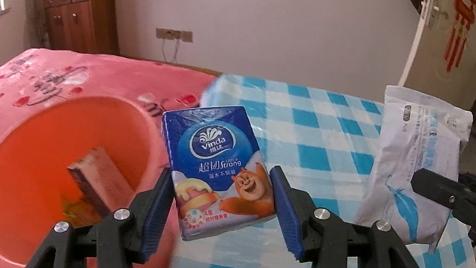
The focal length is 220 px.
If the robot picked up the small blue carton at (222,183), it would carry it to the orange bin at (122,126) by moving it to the left in the frame.
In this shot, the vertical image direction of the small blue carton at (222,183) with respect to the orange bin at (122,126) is down.
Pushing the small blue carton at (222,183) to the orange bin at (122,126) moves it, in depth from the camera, farther
